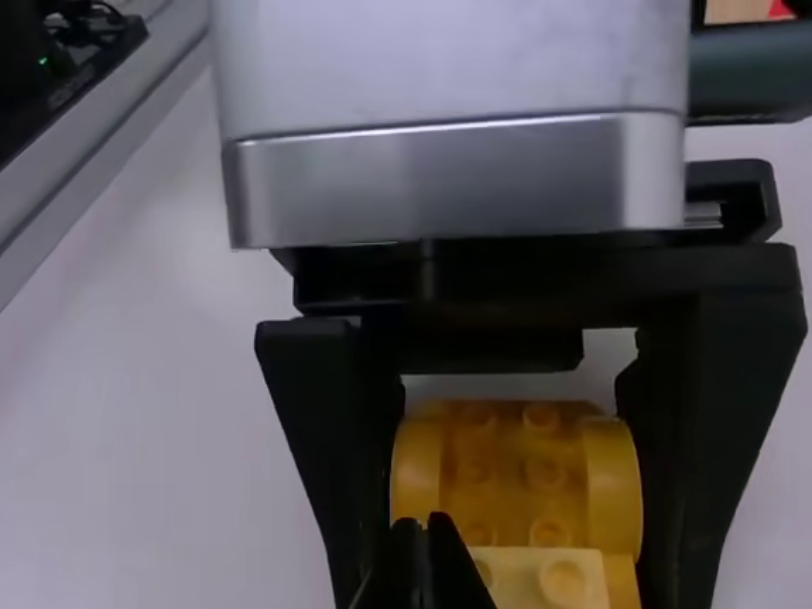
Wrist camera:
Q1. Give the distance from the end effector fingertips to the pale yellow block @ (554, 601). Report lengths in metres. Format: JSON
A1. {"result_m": 0.023}

